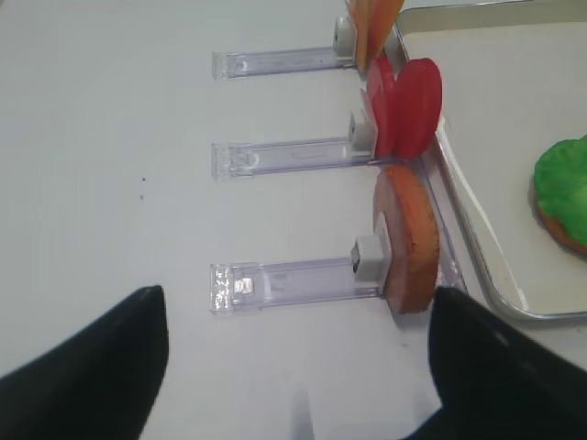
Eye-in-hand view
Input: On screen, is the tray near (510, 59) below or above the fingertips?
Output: Above.
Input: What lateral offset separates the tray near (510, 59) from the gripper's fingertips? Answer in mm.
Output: Right 212 millimeters.
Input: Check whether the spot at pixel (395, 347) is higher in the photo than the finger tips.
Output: No.
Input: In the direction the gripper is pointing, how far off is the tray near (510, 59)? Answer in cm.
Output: 35.4 centimeters.
